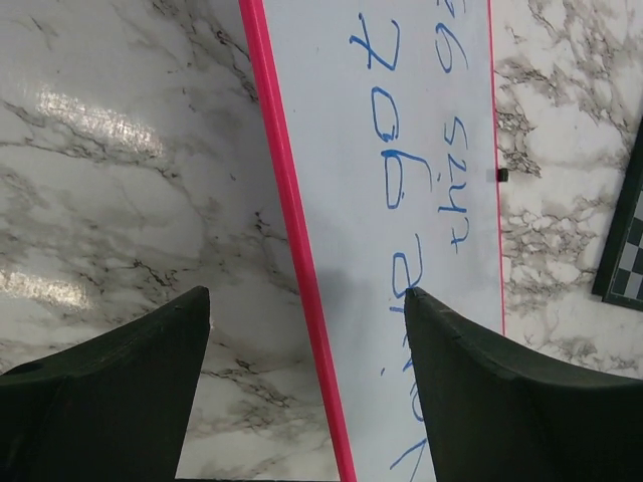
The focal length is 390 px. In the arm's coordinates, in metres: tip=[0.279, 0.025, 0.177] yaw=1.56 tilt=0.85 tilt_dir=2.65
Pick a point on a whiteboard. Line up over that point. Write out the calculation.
Whiteboard: pixel (376, 87)
Where the gripper would land: (307, 295)
Offset right in the image ~ 0.046 m
Offset up in the image ~ 0.086 m
Image right, in the arm's axes = (cos(yaw), sin(yaw)) = (cos(1.56), sin(1.56)) = (0.011, 1.000)
Image up, in the arm's axes = (-sin(yaw), cos(yaw)) = (-1.000, 0.011)
Move = offset right * image right + offset up * image up = 0.046 * (0.011, 1.000) + 0.086 * (-1.000, 0.011) = (-0.085, 0.047) m
New position = tip + move = (0.279, 0.025) + (-0.085, 0.047) = (0.194, 0.072) m
Length of the move = sqrt((-0.085)**2 + 0.047**2) = 0.097 m
Lined up before the move (within 0.02 m)? 0.097 >= 0.02, so no
